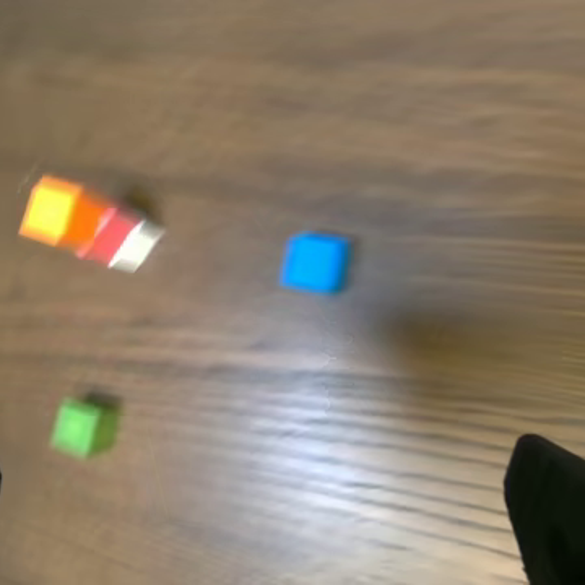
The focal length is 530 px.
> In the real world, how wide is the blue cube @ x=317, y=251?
3.3 cm
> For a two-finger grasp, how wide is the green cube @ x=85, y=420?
3.5 cm
